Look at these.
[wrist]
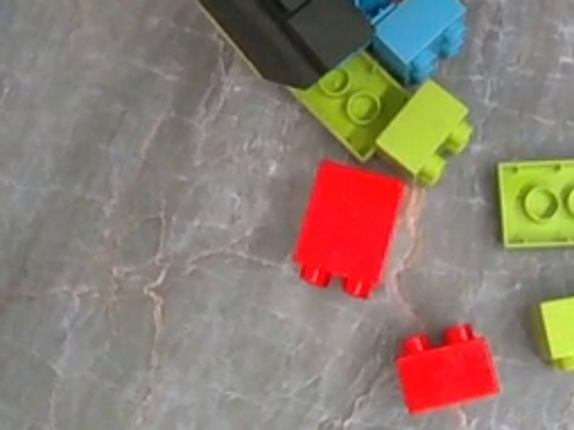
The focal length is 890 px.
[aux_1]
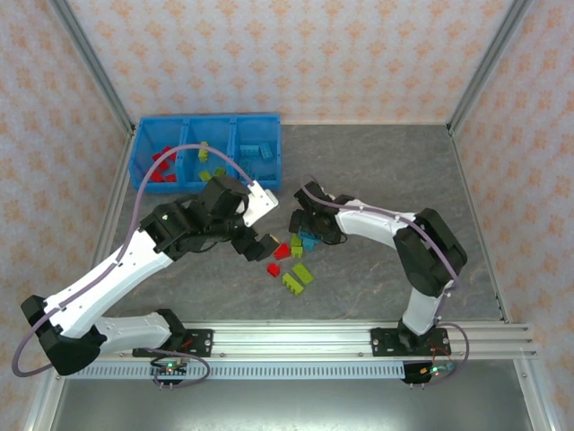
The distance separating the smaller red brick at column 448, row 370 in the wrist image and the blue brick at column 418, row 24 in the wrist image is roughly 125 millimeters.
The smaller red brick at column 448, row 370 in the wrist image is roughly 21 millimeters across.
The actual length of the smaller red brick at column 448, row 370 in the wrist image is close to 33 millimeters.
